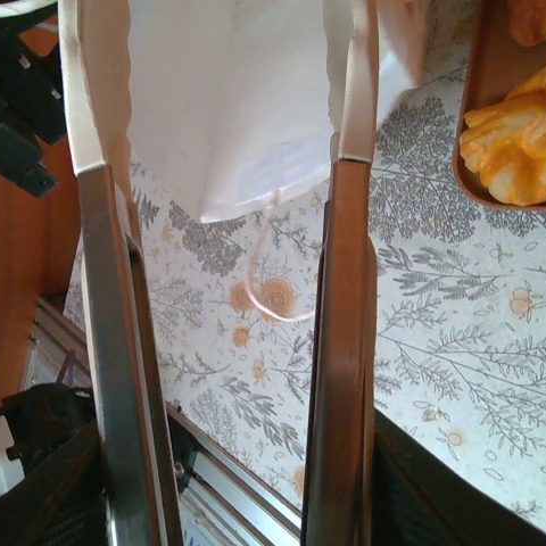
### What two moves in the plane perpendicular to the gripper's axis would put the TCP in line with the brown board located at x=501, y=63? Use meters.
Right: 0.175m, then up: 0.067m

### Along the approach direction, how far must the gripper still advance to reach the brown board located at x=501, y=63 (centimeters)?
24.7cm

